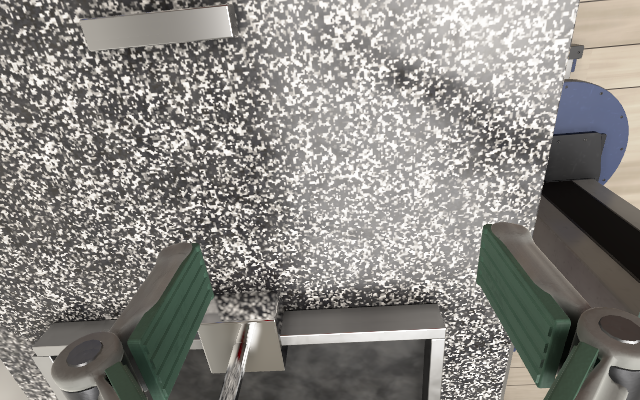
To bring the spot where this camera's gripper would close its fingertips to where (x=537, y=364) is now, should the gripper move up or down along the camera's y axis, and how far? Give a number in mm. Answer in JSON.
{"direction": "down", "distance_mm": 20}

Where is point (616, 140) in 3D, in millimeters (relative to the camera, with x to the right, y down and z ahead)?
(892, -179, 1131)

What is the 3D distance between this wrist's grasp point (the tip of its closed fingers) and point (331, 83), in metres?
0.32

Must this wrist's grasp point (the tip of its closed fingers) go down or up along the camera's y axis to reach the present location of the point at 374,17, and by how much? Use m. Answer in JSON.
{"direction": "up", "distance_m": 0.208}

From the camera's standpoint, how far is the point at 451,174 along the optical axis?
0.46m

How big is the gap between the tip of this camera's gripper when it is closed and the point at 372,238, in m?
0.38

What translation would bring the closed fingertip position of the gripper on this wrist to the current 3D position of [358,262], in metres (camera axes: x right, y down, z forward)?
(0.047, 0.066, 0.393)

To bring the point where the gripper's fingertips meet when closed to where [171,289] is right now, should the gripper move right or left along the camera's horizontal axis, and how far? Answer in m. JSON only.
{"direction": "left", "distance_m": 0.051}

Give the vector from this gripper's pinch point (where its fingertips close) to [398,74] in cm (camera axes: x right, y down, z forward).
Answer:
(7.8, -15.8, 27.5)

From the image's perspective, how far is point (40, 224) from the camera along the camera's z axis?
51.2 cm

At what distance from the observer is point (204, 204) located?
491mm

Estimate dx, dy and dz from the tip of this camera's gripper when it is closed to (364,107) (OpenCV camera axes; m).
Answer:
(0.043, -0.127, 0.292)

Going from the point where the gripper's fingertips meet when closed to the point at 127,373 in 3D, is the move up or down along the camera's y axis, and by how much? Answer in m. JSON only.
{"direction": "down", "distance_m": 0.018}

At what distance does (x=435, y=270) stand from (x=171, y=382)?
47.4 centimetres

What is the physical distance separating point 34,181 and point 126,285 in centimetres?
18.6

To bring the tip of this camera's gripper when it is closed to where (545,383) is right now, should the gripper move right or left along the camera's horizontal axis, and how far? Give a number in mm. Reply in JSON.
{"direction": "right", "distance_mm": 51}

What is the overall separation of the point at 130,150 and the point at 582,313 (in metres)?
0.48

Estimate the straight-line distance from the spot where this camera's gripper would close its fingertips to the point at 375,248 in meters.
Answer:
0.39

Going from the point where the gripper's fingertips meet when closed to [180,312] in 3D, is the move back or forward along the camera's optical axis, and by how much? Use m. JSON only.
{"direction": "back", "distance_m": 0.021}

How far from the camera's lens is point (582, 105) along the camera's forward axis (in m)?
1.09
